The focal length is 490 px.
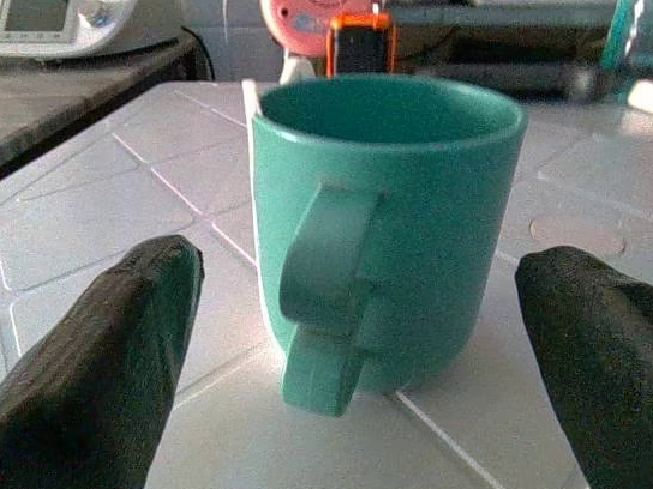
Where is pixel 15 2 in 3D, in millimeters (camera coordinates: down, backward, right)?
(-341, -661, -439)

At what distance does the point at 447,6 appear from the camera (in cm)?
57.1

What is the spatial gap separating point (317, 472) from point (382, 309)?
0.053m

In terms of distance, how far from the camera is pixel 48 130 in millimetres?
462

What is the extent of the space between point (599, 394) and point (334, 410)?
0.062 meters

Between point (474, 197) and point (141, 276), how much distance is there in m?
0.084

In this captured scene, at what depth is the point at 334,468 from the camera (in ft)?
0.484

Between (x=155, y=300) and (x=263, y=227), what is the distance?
75 mm

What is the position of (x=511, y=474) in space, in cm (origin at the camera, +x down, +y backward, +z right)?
(6.8, -14.8, 5.5)

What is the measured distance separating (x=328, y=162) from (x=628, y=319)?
0.069m

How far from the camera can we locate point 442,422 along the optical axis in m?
0.163

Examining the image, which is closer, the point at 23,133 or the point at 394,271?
the point at 394,271

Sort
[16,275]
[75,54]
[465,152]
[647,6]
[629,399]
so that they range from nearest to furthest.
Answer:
[629,399] → [465,152] → [16,275] → [647,6] → [75,54]

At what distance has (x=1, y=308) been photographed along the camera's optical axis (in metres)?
0.212

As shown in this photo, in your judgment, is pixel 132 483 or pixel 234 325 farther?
pixel 234 325

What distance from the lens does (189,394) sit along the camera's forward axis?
0.561 ft

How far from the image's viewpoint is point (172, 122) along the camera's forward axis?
1.508 feet

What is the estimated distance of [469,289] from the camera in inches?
5.78

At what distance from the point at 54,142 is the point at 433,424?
0.461 metres

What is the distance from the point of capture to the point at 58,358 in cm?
6.0

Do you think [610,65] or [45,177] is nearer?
[45,177]

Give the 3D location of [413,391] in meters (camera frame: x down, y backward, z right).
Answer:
(0.051, -0.173, 0.030)

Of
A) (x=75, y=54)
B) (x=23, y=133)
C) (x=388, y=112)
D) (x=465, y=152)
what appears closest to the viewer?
(x=465, y=152)
